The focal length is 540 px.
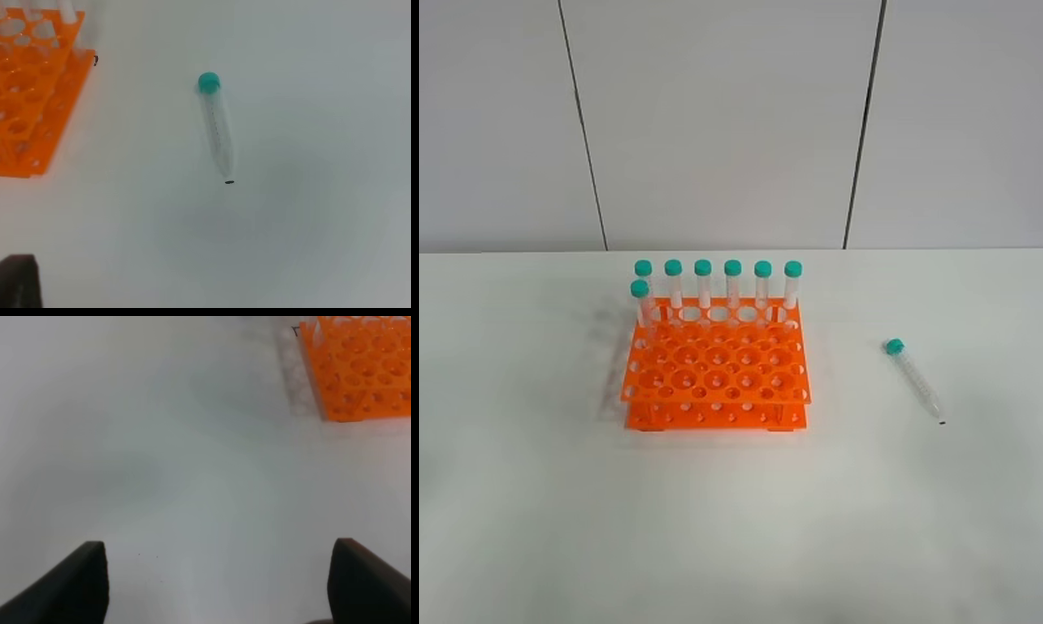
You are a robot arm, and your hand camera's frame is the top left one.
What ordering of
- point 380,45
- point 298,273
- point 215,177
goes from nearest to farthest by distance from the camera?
point 298,273 → point 215,177 → point 380,45

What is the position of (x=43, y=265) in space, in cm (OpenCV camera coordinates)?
(-12.5, 8.6, 42.7)

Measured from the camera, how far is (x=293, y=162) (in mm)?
476

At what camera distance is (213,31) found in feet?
1.98

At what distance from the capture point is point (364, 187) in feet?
1.49

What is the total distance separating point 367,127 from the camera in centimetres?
49.7

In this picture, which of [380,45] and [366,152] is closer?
[366,152]

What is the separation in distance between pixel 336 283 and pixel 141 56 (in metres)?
0.32

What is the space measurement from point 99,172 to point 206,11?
25.1 centimetres

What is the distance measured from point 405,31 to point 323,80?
119mm

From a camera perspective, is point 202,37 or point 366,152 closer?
point 366,152

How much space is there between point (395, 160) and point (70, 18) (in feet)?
1.08

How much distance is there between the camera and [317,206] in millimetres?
445

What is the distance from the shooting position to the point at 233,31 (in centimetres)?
60.1

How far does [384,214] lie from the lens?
1.429 feet

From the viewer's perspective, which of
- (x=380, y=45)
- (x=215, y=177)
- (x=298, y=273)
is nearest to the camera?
(x=298, y=273)

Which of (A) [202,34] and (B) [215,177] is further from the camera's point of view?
(A) [202,34]

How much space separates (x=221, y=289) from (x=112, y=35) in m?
0.33

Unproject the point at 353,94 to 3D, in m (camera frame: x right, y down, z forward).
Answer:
(0.143, -0.057, 0.526)

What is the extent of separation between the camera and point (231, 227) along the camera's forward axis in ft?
1.44

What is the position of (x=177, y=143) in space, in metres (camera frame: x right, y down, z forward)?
(-0.026, -0.010, 0.499)

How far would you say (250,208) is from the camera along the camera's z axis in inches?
17.66

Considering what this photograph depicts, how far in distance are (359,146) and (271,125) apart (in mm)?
81
